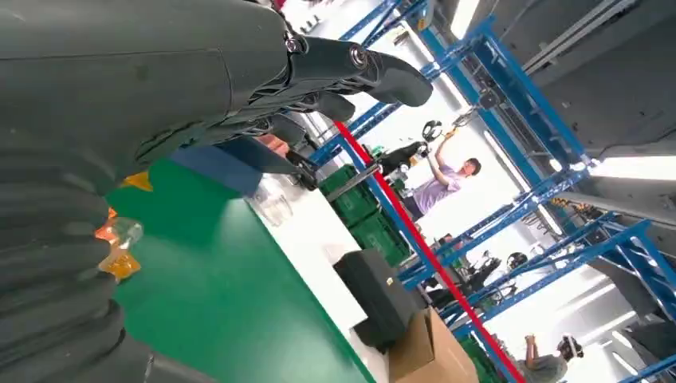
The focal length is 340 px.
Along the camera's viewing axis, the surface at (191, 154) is 54.4 cm out.
